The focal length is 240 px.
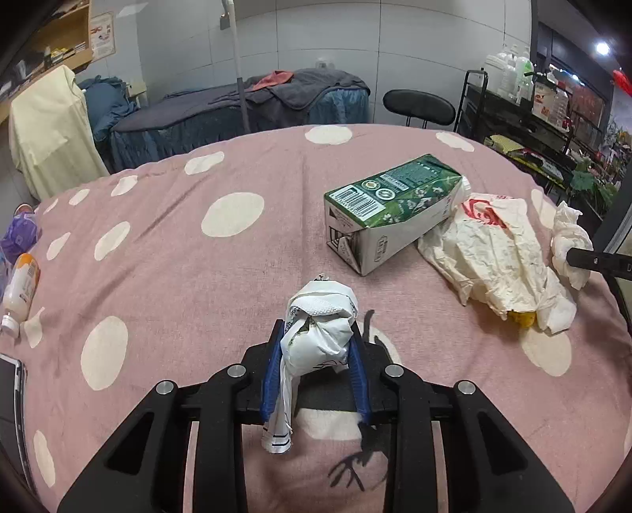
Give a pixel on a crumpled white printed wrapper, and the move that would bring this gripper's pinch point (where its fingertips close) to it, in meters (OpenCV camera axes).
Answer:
(320, 336), offset (0.002, -0.003, -0.025)

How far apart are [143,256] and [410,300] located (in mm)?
249

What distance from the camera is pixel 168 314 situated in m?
0.16

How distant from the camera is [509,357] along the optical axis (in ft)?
0.41

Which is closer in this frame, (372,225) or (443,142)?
(372,225)

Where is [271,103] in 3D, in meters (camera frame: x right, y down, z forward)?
(-0.133, -0.465, 0.580)

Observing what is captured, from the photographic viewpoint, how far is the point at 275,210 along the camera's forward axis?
22.5 cm

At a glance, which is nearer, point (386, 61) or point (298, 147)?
point (298, 147)

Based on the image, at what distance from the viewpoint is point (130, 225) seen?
254mm

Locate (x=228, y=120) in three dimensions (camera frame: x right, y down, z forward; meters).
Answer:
(-0.297, -0.481, 0.668)

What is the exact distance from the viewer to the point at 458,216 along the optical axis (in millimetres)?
186

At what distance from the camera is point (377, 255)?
0.504 ft

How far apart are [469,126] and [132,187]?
0.94 meters

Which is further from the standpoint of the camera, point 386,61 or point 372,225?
point 386,61

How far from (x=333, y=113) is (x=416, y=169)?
2.127ft

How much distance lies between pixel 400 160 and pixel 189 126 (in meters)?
0.88

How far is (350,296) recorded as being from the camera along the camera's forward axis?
12.1 cm

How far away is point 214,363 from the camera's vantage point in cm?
13.4
